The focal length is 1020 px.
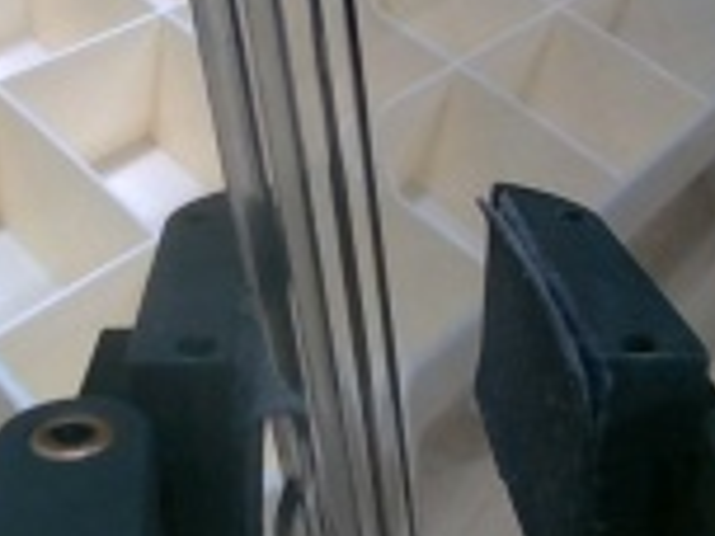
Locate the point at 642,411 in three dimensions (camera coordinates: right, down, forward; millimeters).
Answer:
(21, 10, 77)

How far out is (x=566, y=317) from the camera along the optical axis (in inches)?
3.29

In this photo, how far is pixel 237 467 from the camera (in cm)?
7.7

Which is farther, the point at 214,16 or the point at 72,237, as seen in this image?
the point at 72,237

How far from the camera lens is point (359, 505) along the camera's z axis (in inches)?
3.45

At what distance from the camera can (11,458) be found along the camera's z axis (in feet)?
0.219

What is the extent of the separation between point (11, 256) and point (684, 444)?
223 mm

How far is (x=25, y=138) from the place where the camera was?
9.51 inches

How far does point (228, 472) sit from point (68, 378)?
0.156 meters

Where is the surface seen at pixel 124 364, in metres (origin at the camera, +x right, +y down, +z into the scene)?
(-0.019, 0.008, 0.081)

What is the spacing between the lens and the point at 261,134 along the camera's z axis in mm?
75

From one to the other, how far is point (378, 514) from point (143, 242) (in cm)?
14.5

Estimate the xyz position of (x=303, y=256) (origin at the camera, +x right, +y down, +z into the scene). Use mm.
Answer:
(-4, -1, 79)

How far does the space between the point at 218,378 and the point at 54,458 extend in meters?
0.014

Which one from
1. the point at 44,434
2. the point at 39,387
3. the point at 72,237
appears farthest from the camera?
the point at 72,237

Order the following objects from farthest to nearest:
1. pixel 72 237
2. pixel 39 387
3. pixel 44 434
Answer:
pixel 72 237, pixel 39 387, pixel 44 434

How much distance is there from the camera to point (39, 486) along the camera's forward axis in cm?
6.4

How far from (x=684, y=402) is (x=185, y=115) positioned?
234 mm

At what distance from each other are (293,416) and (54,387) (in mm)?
152

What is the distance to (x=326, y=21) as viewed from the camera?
73mm

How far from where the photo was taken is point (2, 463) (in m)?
0.066

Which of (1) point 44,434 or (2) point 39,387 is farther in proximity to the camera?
(2) point 39,387
